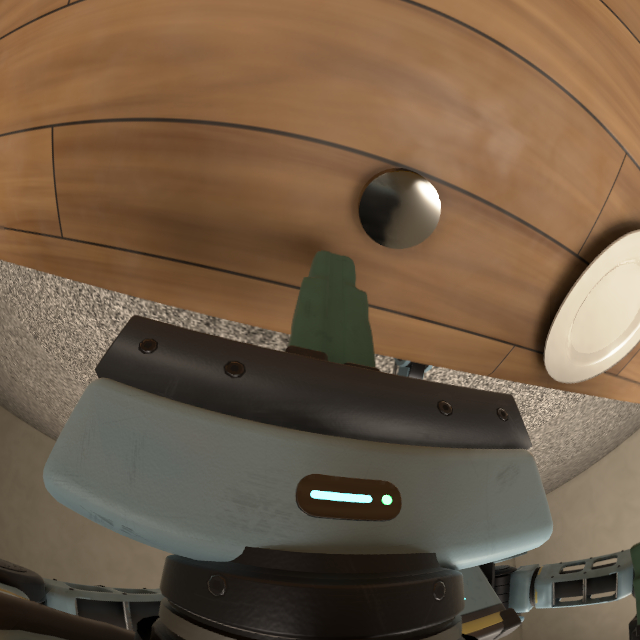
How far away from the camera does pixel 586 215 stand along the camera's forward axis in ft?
0.428

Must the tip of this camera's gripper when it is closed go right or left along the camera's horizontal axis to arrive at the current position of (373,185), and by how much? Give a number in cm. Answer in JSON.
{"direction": "right", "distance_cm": 2.1}

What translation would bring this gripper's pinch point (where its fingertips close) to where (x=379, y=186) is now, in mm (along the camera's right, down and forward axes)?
(24, -41, -16)

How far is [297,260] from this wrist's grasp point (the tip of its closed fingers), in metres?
0.031

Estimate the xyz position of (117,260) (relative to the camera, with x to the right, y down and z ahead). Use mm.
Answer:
(-148, -43, 176)

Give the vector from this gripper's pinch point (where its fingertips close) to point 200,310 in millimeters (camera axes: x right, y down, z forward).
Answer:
(-93, 19, 52)

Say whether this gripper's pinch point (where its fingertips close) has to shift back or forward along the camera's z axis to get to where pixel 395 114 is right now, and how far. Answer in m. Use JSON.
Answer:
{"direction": "back", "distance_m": 0.034}

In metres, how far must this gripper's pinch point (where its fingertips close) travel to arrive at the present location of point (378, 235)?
0.032

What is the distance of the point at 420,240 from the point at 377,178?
0.138 feet

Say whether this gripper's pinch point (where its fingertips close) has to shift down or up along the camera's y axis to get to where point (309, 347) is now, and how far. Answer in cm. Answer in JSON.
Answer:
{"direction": "down", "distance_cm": 3.4}

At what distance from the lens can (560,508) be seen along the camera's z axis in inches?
123.93

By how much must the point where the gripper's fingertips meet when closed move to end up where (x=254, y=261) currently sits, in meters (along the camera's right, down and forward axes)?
(-0.046, -0.010, 0.024)

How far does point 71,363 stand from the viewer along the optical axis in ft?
5.629

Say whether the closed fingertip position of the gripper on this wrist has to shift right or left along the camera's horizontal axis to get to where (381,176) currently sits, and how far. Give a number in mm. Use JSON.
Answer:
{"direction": "right", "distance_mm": 25}

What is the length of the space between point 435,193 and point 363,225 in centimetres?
4.2

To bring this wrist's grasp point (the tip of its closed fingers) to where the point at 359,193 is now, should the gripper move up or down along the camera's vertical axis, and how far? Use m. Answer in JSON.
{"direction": "up", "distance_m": 0.041}

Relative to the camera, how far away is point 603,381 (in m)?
0.237

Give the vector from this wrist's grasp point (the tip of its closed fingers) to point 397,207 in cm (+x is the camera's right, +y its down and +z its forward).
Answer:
(3.4, -3.2, -1.0)

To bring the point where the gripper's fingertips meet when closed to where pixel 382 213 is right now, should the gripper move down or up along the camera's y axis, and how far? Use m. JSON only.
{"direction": "up", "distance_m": 0.029}

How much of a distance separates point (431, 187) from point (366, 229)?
41 mm
